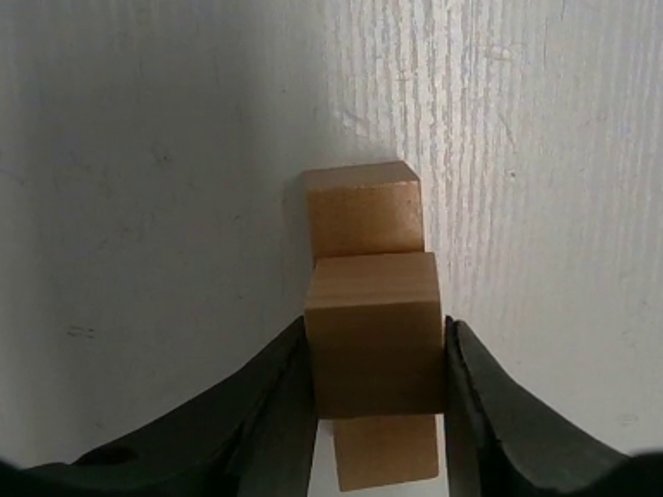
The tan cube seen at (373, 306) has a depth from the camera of 0.123 metres.
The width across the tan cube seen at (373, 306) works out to 0.025 metres.
